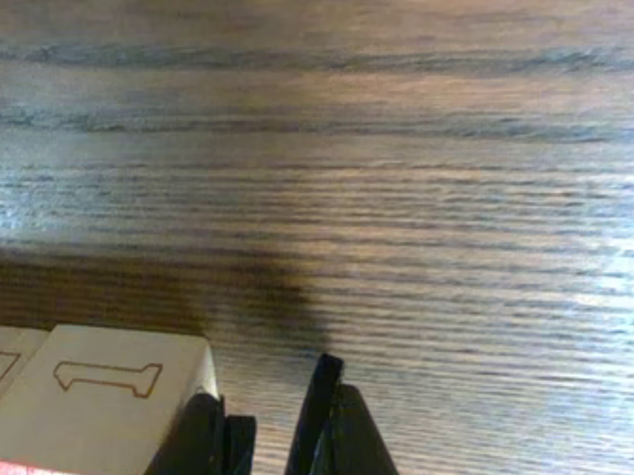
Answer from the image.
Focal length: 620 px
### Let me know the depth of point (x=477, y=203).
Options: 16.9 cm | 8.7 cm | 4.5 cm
8.7 cm

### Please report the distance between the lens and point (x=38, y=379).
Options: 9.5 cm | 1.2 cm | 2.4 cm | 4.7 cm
9.5 cm

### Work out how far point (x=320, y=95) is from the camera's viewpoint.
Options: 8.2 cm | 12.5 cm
8.2 cm

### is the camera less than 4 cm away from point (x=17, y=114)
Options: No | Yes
No

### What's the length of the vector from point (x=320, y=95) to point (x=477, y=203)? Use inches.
1.0 in

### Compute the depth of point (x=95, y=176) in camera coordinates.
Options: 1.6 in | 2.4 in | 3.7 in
3.7 in

